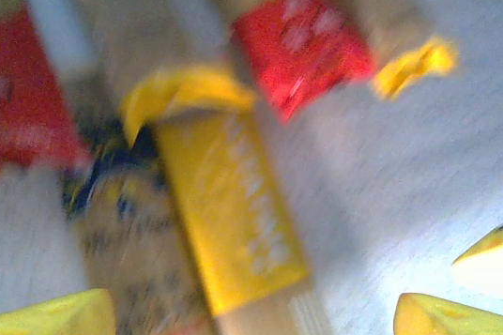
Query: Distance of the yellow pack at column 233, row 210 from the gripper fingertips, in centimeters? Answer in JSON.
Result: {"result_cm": 16.9}
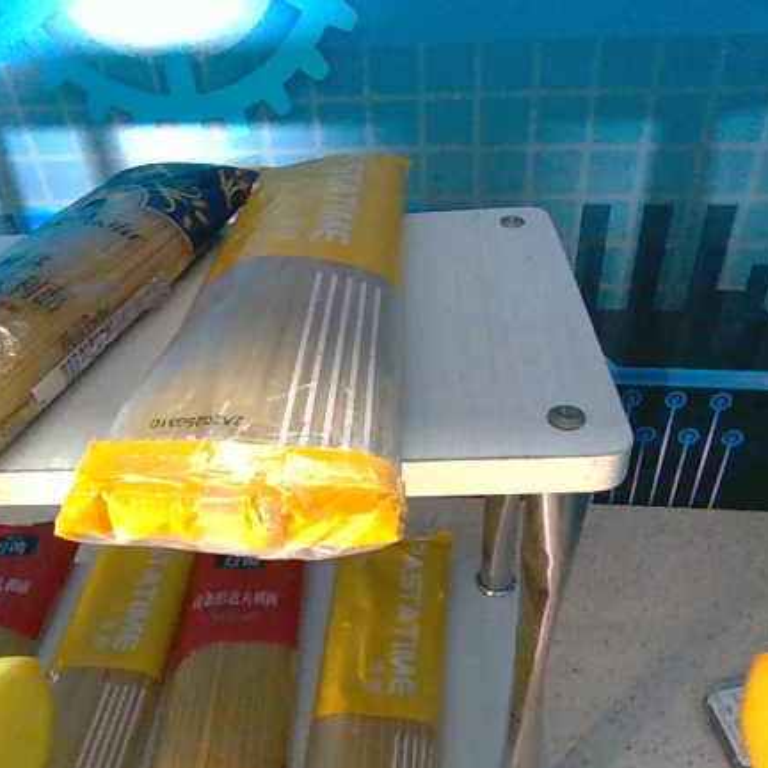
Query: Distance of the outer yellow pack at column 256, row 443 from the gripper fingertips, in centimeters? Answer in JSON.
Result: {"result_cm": 10.4}
